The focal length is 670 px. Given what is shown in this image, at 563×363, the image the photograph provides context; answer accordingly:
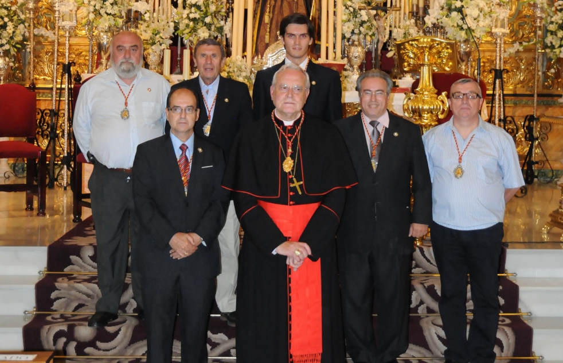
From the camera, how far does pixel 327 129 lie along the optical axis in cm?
394

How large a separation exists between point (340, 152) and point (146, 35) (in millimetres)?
3865

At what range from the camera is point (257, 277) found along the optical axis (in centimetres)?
385

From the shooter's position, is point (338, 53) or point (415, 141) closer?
point (415, 141)

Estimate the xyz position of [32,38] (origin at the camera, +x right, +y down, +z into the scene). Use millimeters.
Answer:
(-3794, -2178, 10188)

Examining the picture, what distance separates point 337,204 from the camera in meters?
3.88

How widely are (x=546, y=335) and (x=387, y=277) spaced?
1.55 metres

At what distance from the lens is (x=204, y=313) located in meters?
3.96

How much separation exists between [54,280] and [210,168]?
2.15 meters

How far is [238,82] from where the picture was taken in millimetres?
4680

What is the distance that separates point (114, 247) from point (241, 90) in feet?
4.62

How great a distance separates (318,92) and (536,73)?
664 centimetres

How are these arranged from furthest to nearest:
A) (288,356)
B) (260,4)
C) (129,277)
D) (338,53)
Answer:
(260,4) → (338,53) → (129,277) → (288,356)

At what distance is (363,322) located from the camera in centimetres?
421

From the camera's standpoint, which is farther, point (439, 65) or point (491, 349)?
point (439, 65)

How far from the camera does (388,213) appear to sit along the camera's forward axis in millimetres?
4078

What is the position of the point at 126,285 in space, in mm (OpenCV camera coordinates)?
(-1204, 811, 5211)

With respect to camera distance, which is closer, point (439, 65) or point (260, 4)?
point (439, 65)

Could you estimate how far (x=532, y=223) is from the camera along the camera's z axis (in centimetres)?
689

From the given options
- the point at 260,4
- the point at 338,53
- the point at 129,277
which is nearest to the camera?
the point at 129,277

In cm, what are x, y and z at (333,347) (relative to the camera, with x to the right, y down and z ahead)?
(30, 96, 389)

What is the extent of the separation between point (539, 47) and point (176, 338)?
26.3 feet

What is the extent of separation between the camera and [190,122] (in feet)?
12.9
